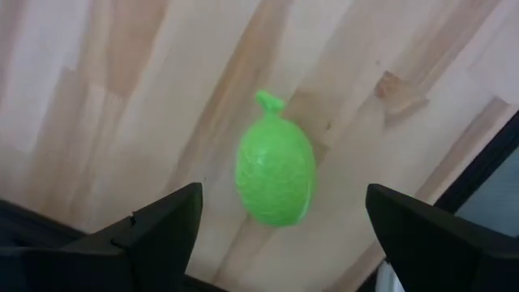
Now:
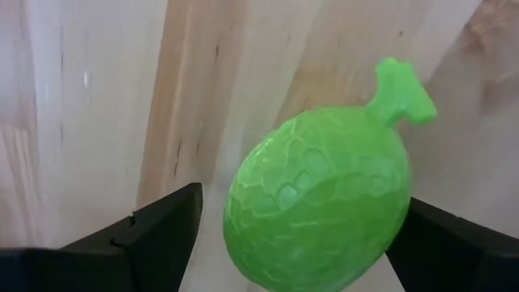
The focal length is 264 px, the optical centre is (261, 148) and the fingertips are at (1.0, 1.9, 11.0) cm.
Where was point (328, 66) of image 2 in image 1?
[313, 91]
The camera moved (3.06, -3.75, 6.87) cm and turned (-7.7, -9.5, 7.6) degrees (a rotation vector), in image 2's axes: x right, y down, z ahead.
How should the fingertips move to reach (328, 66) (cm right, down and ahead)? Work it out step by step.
Match in image 1: (313, 91)
Lens distortion: small
Corrected for the turn = (313, 91) rotated by (7.7, 9.5, -7.6) degrees = (352, 39)
Shift in y = 39 - 66 = -27 px
Pixels from centre = 39 - 148 = -109 px
Depth = (focal length · move down - pixels from centre · move ahead) / shift = (264 · (-3.75) - (-109) · 6.87) / (-27) = (-990 - (-748.83)) / (-27) = -241.17 / (-27) = 8.9 cm
Right of the camera = (x - centre x) · depth / focal length = (328 - 261) · 8.9 / 264 = 2.3 cm
Down from the camera = (y - centre y) · depth / focal length = (66 - 148) · 8.9 / 264 = -2.8 cm
From the fingertips = (right, down, depth) - fingertips = (2.3, -2.8, 8.9) - (1.0, 1.9, 11.0) = (1.3, -4.7, -2.1) cm
Between the fingers? no
